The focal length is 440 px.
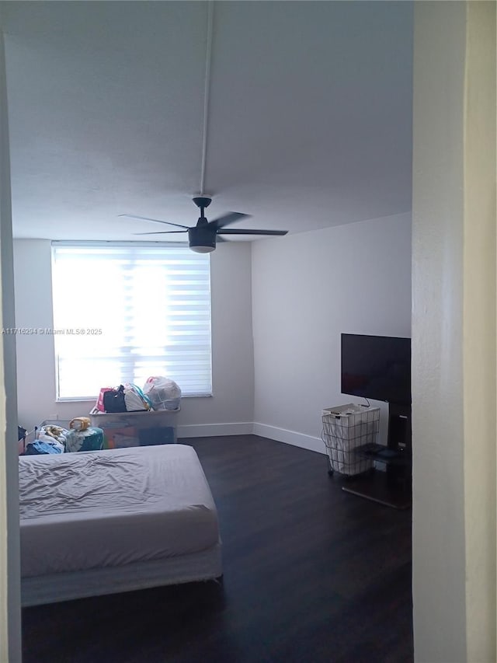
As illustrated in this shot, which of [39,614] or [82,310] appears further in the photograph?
[82,310]

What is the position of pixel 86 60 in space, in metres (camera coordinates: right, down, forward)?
(-0.57, -0.95, 1.55)

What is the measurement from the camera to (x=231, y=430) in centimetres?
600

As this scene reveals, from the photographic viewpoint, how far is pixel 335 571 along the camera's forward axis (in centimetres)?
287

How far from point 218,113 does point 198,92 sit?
0.64 ft

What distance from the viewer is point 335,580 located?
2.77 meters

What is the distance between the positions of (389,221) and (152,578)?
3665mm

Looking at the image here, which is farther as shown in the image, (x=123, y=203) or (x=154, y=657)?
(x=123, y=203)

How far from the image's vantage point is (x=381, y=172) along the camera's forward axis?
288 centimetres

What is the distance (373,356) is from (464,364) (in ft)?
12.0

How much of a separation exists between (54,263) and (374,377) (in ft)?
13.4

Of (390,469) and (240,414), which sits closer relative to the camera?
(390,469)

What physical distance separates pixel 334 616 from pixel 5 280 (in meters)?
2.47

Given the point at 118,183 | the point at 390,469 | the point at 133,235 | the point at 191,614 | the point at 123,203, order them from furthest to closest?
the point at 133,235
the point at 390,469
the point at 123,203
the point at 118,183
the point at 191,614

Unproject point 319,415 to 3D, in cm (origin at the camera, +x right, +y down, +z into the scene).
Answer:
(83, 98, 521)

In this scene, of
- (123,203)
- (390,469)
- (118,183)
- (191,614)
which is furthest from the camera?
(390,469)

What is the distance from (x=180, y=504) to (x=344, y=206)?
2.75 m

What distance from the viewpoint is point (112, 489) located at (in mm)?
3078

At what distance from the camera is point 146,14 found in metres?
1.31

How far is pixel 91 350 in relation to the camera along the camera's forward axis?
18.7ft

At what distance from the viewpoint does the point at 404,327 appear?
431 centimetres

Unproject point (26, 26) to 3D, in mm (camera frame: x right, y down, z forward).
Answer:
(-682, -935, 1361)

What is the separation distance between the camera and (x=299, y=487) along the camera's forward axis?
4.22m
